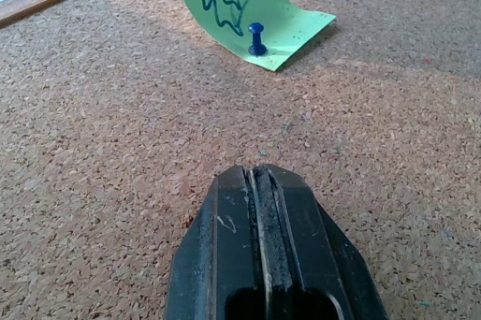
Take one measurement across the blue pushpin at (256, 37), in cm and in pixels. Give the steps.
Real size ≈ 1.3 cm
Edge pixels: (256, 22), (258, 55)
Size in pixels = √((258 − 256)² + (55 − 22)²) = 33 px
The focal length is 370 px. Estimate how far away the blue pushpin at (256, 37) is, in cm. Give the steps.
Distance = focal length × real size ÷ size in pixels = 370 × 1.3 ÷ 33 = 14.6 cm
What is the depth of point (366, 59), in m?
0.156
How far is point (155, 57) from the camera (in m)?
0.156
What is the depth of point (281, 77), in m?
0.148
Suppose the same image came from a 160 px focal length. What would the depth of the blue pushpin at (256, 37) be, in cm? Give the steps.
Distance = focal length × real size ÷ size in pixels = 160 × 1.3 ÷ 33 = 6.3 cm
